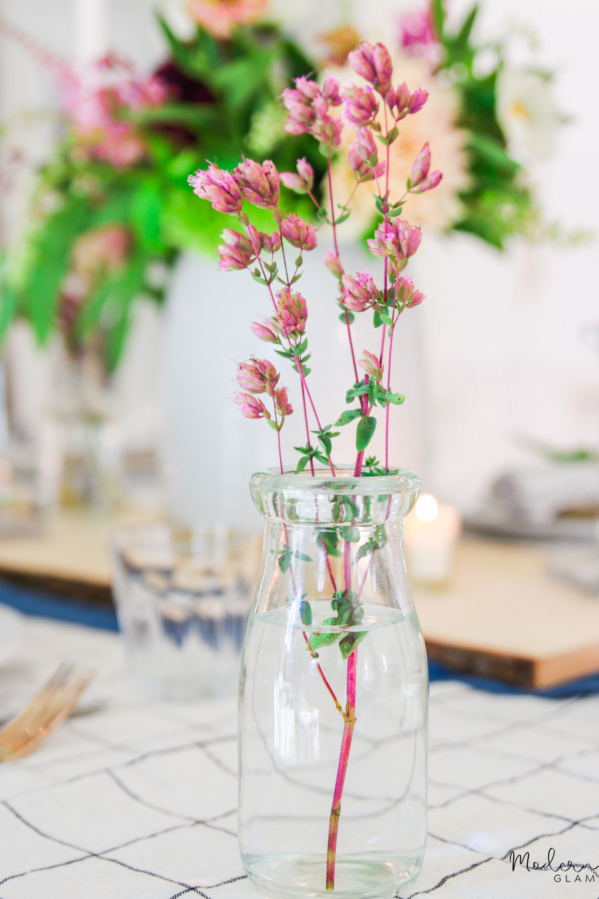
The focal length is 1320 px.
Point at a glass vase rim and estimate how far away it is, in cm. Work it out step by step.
Location: (334, 483)
Endpoints: (249, 479), (418, 483)
Size in the image = √((418 - 249)² + (483 - 479)²) = 169 px
True size ≈ 5.5 cm
Depth = focal length · true size / size in the image = 1320 · 5.5 / 169 = 43.0 cm
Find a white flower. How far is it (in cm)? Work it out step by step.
Location: (527, 113)
Endpoints: (516, 68), (538, 159)
Size in the image = √((538 - 516)² + (159 - 68)²) = 94 px
True size ≈ 6.2 cm
Depth = focal length · true size / size in the image = 1320 · 6.2 / 94 = 87.1 cm
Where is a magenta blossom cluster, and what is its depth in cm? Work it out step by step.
Location: (313, 110)
Endpoints: (297, 78), (333, 148)
Size in the image = √((333 - 297)² + (148 - 78)²) = 79 px
True size ≈ 2.5 cm
Depth = focal length · true size / size in the image = 1320 · 2.5 / 79 = 41.8 cm
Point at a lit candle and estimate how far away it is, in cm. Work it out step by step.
Location: (431, 541)
Endpoints: (427, 583), (433, 496)
Size in the image = √((433 - 427)² + (583 - 496)²) = 87 px
True size ≈ 5.4 cm
Depth = focal length · true size / size in the image = 1320 · 5.4 / 87 = 81.9 cm
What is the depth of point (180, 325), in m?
0.894
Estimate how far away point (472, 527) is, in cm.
100.6
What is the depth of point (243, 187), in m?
0.421
